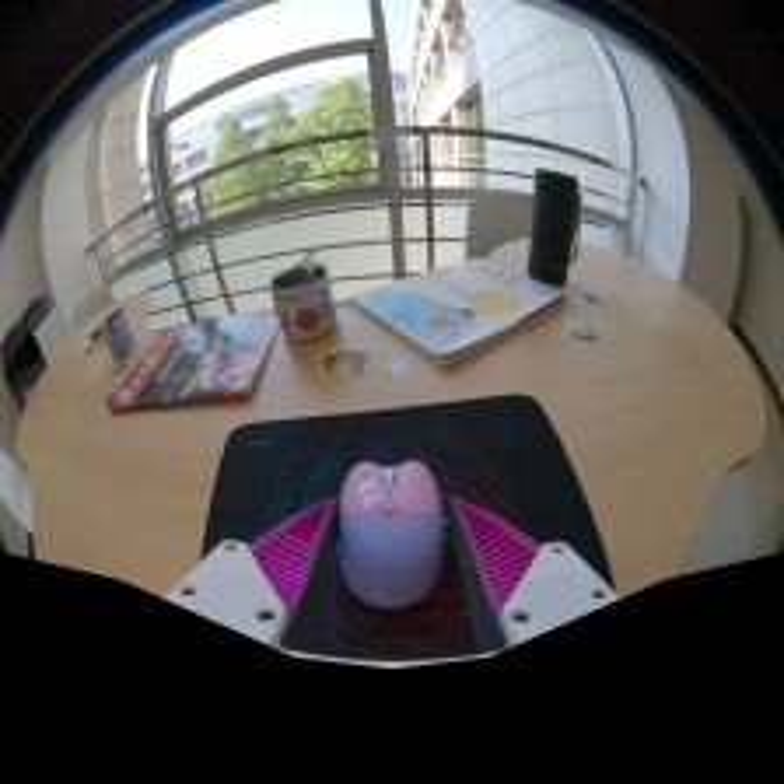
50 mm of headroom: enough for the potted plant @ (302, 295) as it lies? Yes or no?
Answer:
No.
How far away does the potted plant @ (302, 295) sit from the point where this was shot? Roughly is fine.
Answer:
317 mm.
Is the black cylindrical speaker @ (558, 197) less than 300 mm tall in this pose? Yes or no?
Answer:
Yes.
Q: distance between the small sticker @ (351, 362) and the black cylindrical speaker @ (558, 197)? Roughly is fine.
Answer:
426 mm.
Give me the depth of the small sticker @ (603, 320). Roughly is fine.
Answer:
387 mm.
